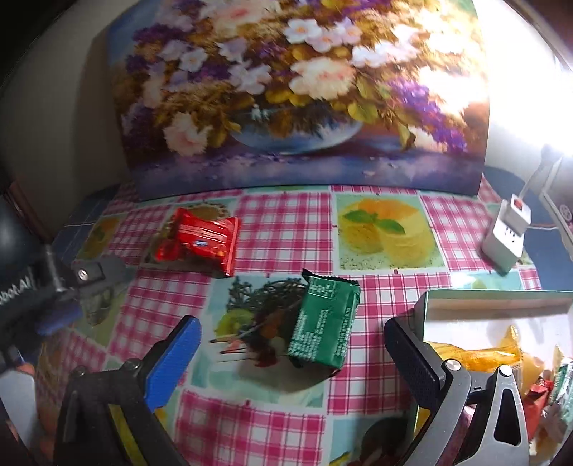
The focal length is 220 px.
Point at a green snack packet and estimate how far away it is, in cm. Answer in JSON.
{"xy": [321, 335], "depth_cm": 14.6}
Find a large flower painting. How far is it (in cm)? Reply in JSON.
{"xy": [229, 93], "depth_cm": 21.9}
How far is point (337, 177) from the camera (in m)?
0.273
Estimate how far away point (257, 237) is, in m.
0.242
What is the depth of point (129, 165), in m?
0.300
